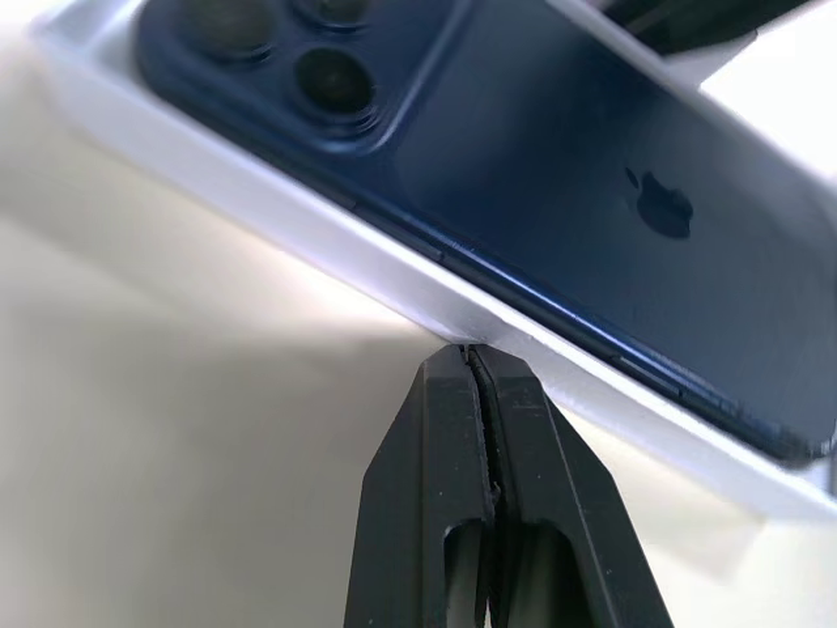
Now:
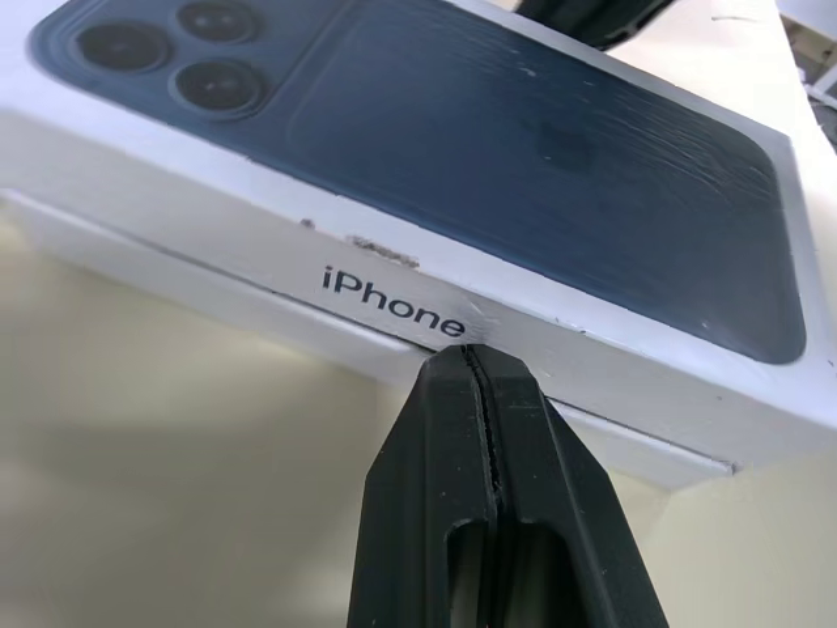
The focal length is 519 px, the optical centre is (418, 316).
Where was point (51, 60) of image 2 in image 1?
moved
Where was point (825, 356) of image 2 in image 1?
out of view
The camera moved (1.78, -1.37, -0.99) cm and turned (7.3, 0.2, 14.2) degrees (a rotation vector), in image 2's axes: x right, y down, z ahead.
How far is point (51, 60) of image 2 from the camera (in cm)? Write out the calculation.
In image 1: it moved, so can't triangulate
Depth: about 8.4 cm
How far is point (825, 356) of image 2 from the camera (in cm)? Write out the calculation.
In image 1: out of view, so can't triangulate
Depth: about 9.4 cm
